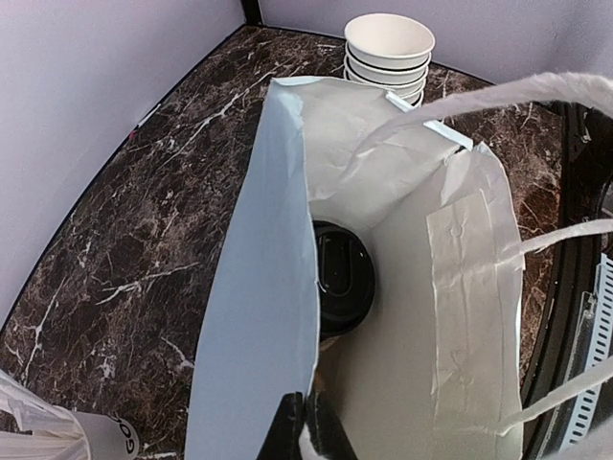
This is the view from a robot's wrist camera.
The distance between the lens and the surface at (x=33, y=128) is 38 centimetres.
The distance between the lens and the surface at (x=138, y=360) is 36 centimetres.
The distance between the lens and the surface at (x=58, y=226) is 48 centimetres.
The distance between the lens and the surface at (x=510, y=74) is 52 centimetres.
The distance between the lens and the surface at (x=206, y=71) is 59 centimetres.
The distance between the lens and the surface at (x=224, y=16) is 63 centimetres.
